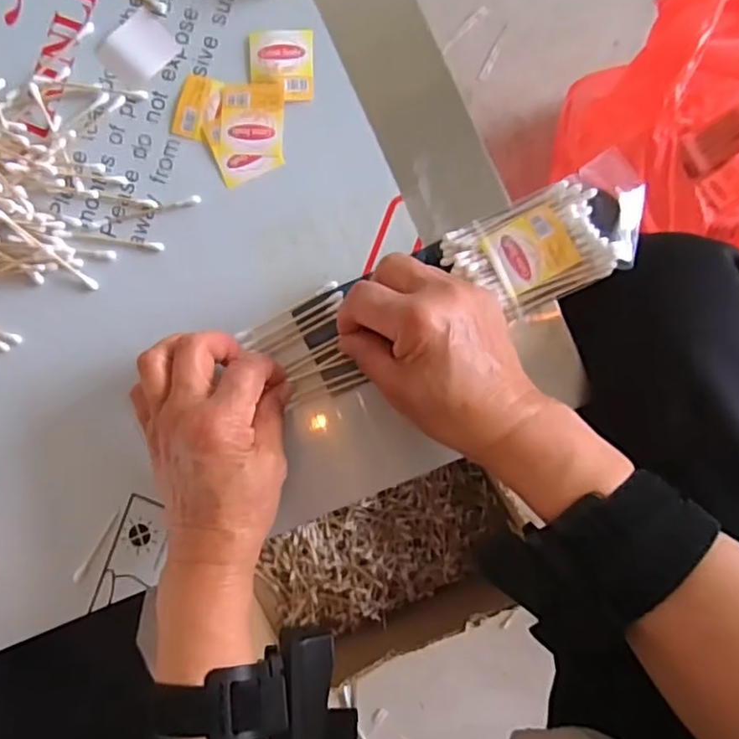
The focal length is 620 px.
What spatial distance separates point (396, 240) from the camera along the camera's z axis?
0.386 metres

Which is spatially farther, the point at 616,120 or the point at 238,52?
the point at 616,120

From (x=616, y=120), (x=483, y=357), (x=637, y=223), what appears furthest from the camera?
(x=616, y=120)

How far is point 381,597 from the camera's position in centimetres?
77.5

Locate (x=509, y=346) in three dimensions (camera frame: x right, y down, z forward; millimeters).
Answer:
(73, -12, 342)

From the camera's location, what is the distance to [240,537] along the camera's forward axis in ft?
1.052

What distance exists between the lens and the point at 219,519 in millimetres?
315

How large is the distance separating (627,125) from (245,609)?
0.536 meters

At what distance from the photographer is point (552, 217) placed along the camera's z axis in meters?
0.366

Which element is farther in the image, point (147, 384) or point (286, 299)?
point (286, 299)

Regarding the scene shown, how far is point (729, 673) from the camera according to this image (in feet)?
0.885

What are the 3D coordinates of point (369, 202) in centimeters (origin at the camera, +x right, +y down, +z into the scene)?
(-0.1, -10.3, 38.6)

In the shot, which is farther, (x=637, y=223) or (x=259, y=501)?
(x=637, y=223)

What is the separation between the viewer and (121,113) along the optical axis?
38.4 cm

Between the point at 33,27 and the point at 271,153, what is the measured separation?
0.584ft

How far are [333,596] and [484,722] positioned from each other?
10.14 inches

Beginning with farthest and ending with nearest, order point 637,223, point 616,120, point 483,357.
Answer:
point 616,120 > point 637,223 > point 483,357

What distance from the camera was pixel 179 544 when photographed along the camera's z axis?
1.062 ft

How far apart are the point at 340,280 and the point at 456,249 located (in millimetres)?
71

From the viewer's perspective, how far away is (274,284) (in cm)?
38.8

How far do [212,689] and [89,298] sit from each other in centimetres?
24.3

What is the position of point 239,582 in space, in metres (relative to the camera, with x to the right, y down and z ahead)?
(-0.069, 0.111, 0.320)

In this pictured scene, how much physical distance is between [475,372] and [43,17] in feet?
1.161
